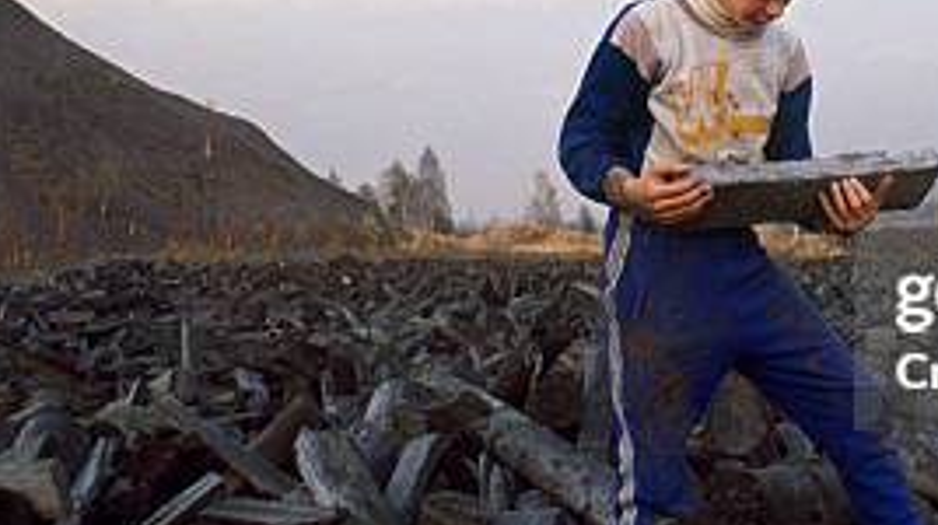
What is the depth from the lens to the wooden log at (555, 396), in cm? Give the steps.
Edges: (566, 353), (564, 438)
Physical span parallel to the image plane ≈ 34.8 cm
Span in pixels = √((566 - 564)² + (438 - 353)²) = 85 px
Focal length ≈ 1340 px
Depth = focal length × physical span / span in pixels = 1340 × 34.8 / 85 = 548.6 cm
